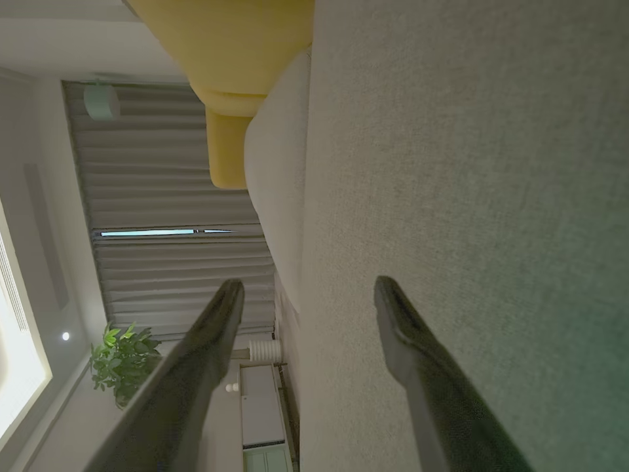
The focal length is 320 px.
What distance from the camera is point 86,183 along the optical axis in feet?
10.85

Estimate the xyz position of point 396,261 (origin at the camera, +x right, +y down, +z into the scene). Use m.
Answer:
(0.043, 0.014, 0.173)

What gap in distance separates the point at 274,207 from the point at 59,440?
3260mm

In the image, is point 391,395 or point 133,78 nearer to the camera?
point 391,395

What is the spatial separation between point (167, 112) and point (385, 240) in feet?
12.14

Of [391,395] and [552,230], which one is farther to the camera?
[391,395]

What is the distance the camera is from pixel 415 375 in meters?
0.07

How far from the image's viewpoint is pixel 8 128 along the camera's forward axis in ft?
8.70

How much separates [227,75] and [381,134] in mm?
1035

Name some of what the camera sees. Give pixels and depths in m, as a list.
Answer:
- leafy potted plant [124,360]: 2.957 m

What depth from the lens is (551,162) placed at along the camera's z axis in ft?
0.32

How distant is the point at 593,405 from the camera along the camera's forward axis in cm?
8.5

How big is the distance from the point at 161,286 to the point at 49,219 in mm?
1299

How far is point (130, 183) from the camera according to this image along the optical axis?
3.39m

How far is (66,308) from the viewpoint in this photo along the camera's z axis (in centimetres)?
330.2

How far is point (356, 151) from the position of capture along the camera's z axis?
0.22 meters

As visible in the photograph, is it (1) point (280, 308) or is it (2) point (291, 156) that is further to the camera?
(1) point (280, 308)

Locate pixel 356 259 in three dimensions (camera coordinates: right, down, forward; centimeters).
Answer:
(2.8, 1.6, 22.1)
